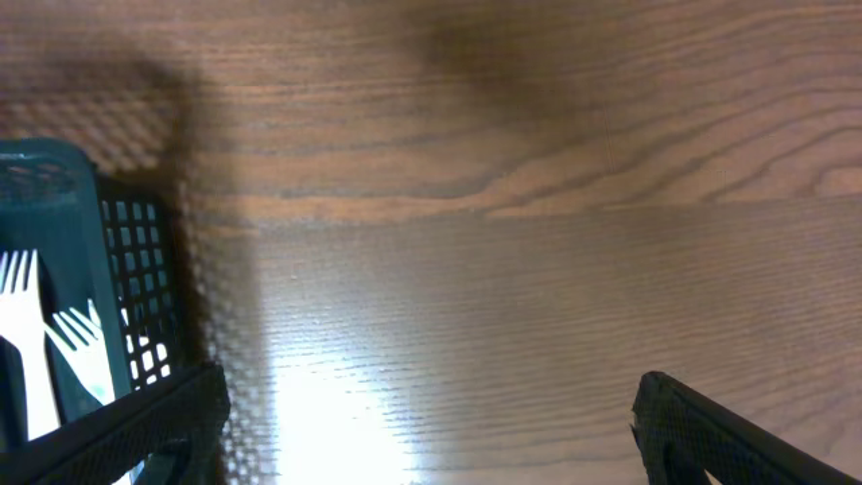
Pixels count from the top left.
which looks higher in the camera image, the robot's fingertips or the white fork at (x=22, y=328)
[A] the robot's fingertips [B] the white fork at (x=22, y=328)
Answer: B
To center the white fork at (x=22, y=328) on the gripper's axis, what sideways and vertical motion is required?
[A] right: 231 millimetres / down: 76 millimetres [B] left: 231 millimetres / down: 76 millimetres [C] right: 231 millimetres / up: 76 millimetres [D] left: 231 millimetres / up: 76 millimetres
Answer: B
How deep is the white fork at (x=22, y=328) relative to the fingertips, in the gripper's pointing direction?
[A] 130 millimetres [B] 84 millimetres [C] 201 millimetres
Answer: A
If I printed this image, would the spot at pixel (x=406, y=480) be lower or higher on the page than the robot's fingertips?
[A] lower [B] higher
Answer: A
